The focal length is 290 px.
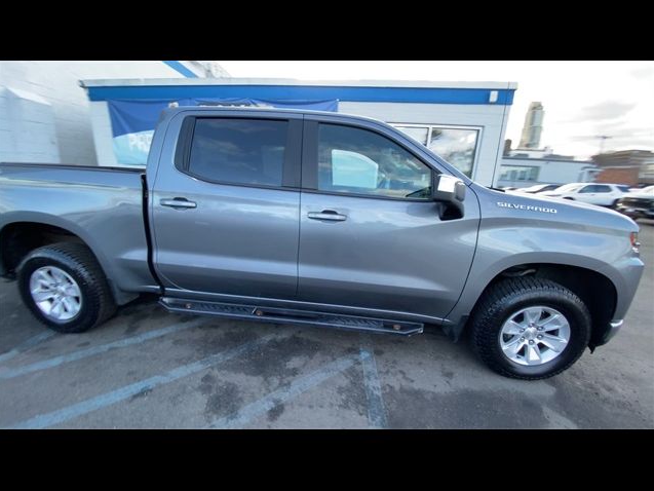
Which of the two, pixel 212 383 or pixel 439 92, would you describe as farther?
pixel 439 92

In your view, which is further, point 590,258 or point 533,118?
point 533,118

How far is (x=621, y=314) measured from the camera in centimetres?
228

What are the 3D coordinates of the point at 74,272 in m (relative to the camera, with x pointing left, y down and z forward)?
(2.26, 0.24, 2.55)

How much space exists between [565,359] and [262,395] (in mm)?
2485

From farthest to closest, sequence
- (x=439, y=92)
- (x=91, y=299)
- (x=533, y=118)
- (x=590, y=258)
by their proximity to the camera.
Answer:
(x=533, y=118), (x=439, y=92), (x=91, y=299), (x=590, y=258)

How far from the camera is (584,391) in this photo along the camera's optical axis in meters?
2.35

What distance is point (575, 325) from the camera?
7.52 feet

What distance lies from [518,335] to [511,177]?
38.2m

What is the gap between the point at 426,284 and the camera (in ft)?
7.48

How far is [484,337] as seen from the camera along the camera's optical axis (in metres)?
2.35

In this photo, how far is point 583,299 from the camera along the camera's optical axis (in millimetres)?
2483

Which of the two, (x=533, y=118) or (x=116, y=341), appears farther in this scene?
(x=533, y=118)

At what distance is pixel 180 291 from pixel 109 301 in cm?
78

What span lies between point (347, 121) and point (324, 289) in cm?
138

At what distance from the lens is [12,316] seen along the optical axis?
2986 millimetres

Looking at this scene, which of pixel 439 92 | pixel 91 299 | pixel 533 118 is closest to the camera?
pixel 91 299

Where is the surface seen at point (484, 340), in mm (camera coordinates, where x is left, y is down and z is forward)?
(-1300, 787, 2364)

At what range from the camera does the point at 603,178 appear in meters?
33.9

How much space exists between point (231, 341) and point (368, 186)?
193 centimetres

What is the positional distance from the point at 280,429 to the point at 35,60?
30.5ft

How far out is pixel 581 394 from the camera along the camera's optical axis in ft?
7.61

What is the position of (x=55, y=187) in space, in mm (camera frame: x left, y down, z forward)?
(2345, -501, 2462)
